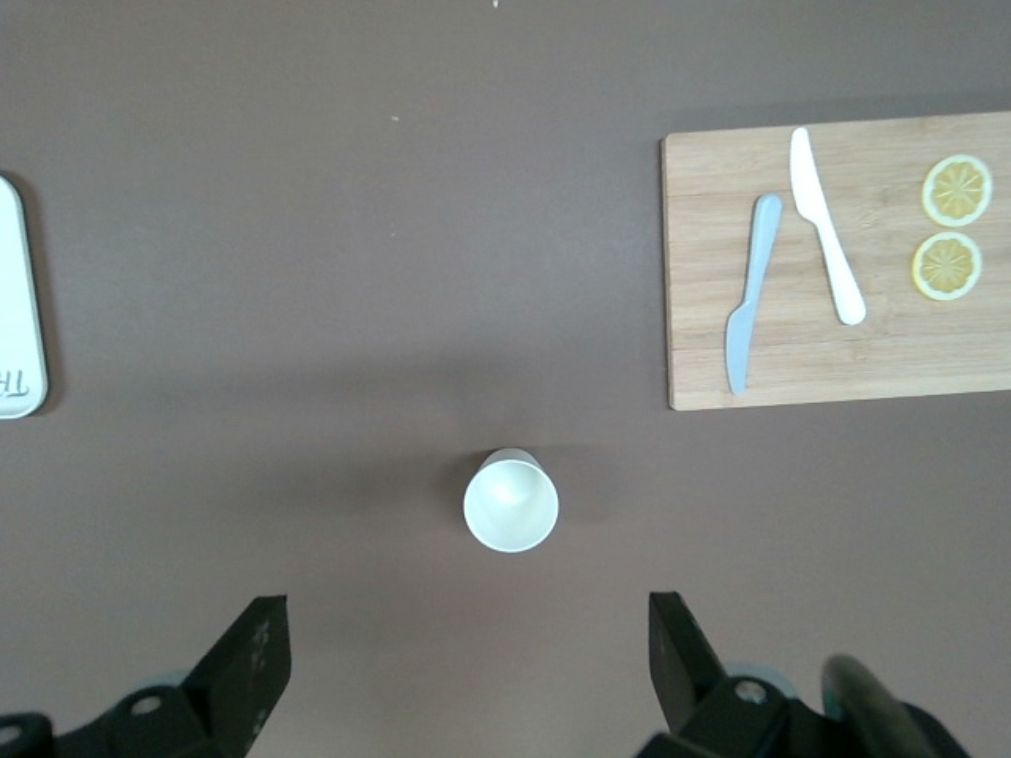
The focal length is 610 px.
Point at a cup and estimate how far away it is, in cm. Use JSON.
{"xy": [511, 498], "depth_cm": 55.1}
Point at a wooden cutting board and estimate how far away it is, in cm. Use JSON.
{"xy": [918, 346], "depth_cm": 54.6}
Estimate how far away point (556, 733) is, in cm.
60.6
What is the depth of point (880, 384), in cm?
55.0
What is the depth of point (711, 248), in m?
0.534
